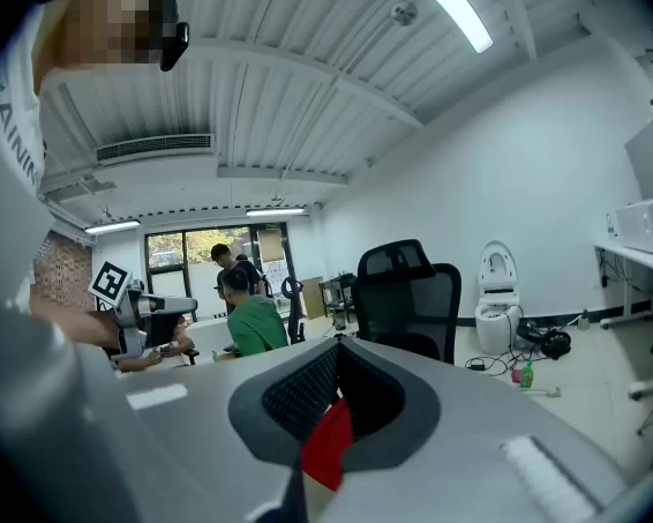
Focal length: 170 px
**What depth would a depth sensor at the camera report for the point at (216, 268)?**
333 cm

**Can you tell me which is farther away, the point at (441, 132) or the point at (407, 154)?**
The point at (407, 154)

**how far apart the point at (429, 210) and the point at (441, 132)**
100 cm

